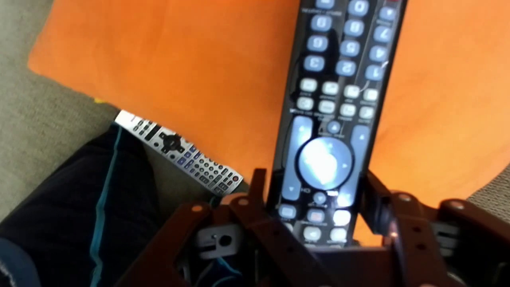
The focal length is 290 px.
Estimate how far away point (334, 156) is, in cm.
13.4
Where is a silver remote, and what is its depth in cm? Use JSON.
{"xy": [179, 153], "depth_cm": 39.8}
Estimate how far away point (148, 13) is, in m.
0.176
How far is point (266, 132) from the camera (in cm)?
19.1
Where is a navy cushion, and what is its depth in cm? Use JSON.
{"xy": [75, 191], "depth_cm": 30.6}
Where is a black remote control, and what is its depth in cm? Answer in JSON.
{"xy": [328, 119], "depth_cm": 13.1}
